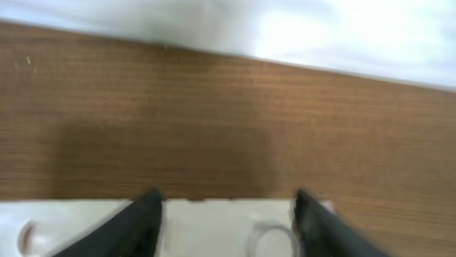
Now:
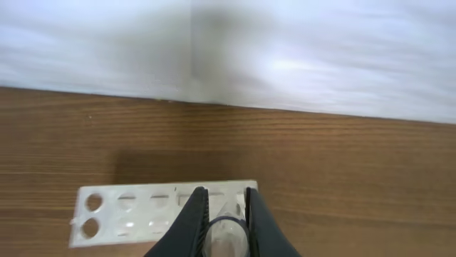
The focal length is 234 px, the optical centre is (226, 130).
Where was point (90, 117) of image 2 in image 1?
[29, 61]
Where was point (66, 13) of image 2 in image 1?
out of view
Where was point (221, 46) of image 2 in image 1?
out of view
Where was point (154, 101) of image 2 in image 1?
[140, 44]
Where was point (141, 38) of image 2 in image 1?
out of view
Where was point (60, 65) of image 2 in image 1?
out of view
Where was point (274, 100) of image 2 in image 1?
[329, 53]
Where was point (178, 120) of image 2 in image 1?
[178, 75]
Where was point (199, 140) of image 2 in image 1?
[210, 110]
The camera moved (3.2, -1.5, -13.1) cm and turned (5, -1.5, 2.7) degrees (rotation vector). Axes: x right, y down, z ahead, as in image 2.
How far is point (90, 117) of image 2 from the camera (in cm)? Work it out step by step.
In image 1: (29, 61)
Lens distortion: small
Without the rotation = (29, 61) rotated by (-5, 1.5, -2.7) degrees = (41, 93)
Disparity in x = 41 − 90 = -49 px
Pixels from centre = 41 − 226 = -185 px
Depth = (focal length × move right − pixels from centre × move ahead) / disparity = (234 × 3.2 − (-185) × (-13.1)) / (-49) = (748.8 − 2423.5) / (-49) = -1674.7 / (-49) = 34.2 cm
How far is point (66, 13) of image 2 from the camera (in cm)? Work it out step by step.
In image 1: out of view, so can't triangulate
Depth ≈ 23.1 cm
